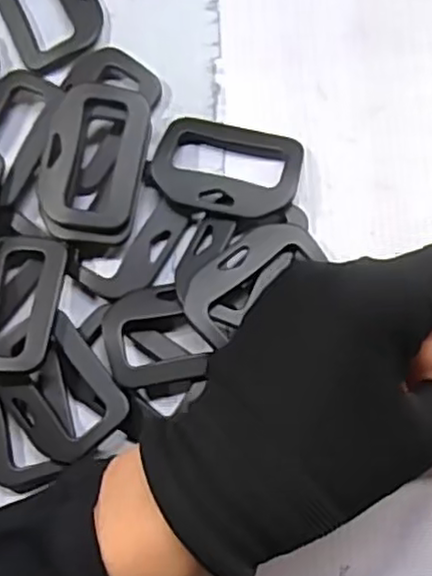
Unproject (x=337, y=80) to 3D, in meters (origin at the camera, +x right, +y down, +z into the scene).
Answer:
(0.054, -0.089, 0.310)

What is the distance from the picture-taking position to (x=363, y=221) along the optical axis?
289 millimetres

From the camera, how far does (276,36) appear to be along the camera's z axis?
0.321 metres

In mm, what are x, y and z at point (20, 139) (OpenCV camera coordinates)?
(-84, -62, 319)

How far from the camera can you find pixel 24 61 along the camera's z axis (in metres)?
0.336

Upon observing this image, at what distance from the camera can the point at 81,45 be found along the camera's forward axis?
1.096 ft

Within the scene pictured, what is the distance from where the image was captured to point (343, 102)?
1.006ft

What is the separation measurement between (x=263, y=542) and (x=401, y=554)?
94mm

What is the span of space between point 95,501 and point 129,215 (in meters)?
0.134

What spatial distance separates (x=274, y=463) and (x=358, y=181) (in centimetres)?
15.3

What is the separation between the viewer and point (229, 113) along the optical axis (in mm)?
314

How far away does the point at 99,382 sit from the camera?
279 millimetres

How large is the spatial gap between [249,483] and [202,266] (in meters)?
0.120

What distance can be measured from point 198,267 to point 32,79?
0.388ft

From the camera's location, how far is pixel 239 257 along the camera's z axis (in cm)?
28.2

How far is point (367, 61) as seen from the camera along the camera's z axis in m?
0.310

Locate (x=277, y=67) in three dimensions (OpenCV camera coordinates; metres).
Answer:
(0.028, -0.095, 0.317)

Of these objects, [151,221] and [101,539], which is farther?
[151,221]

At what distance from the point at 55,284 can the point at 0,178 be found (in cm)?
5.4
